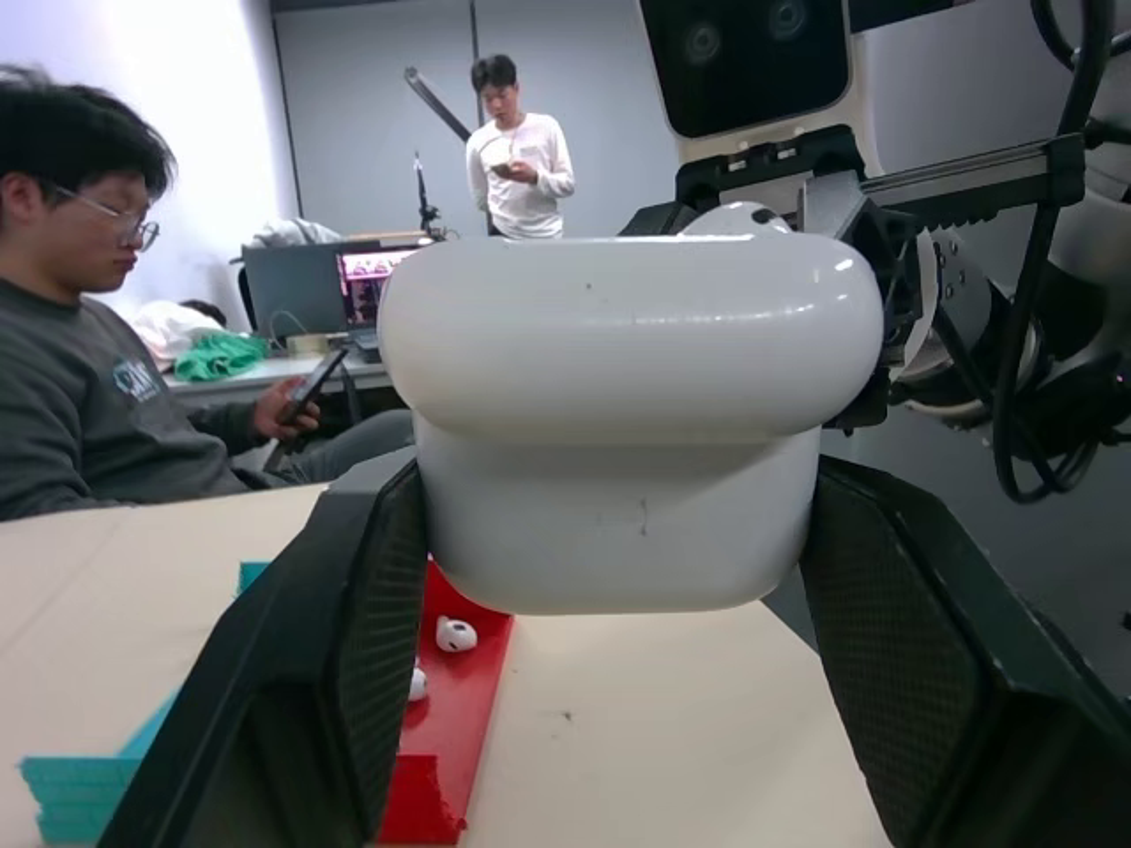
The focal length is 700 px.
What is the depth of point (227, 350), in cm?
145.0
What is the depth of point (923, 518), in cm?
7.2
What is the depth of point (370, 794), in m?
0.069
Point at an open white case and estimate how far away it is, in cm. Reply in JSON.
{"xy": [633, 408], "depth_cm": 7.4}
